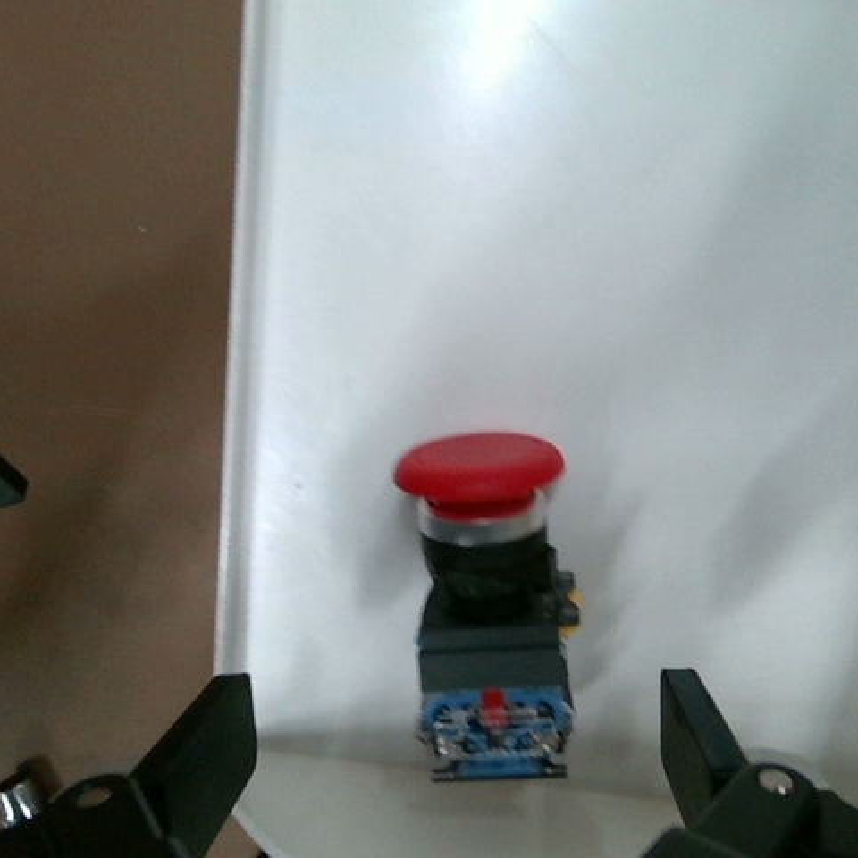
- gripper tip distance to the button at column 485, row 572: 8.6 cm
